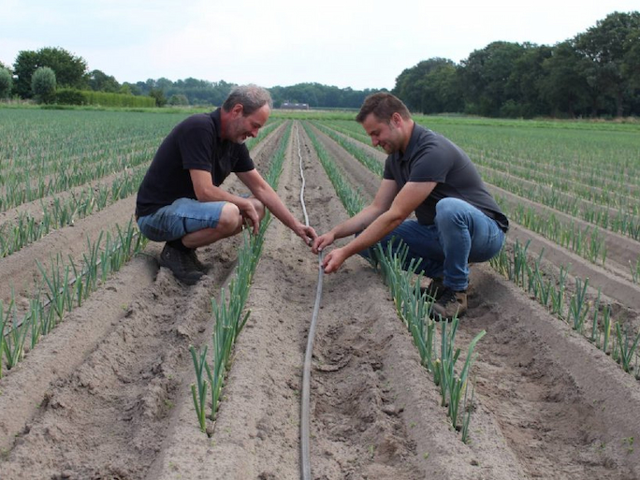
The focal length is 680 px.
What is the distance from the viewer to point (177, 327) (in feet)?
11.4

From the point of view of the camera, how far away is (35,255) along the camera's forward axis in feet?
14.6

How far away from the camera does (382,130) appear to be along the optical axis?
3.88 metres

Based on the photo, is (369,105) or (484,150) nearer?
(369,105)

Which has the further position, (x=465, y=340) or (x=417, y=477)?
(x=465, y=340)

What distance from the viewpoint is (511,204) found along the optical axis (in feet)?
27.7

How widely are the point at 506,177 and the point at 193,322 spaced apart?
8.36 m

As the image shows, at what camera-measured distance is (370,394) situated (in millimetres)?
2847

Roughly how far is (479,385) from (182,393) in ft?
4.30

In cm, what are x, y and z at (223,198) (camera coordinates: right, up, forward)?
(-61, 26, 430)

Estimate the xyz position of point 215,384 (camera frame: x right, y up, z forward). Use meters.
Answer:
(-0.37, -0.51, 2.40)

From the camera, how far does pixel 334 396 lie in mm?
2939

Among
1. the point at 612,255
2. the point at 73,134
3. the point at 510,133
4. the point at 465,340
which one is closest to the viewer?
the point at 465,340

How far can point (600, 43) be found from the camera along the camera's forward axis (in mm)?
59447

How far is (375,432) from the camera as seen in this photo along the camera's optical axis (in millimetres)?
2561

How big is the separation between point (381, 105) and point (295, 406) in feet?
6.02

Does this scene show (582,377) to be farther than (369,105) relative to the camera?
No

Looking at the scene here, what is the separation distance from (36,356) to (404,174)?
2330 millimetres

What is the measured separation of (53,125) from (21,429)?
17934 mm

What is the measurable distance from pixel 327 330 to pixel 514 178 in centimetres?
798

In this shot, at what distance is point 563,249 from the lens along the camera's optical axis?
550 centimetres

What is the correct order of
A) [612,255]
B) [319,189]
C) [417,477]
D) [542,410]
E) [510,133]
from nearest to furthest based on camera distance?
[417,477]
[542,410]
[612,255]
[319,189]
[510,133]

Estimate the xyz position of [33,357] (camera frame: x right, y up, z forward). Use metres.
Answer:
(-1.20, -0.49, 2.84)
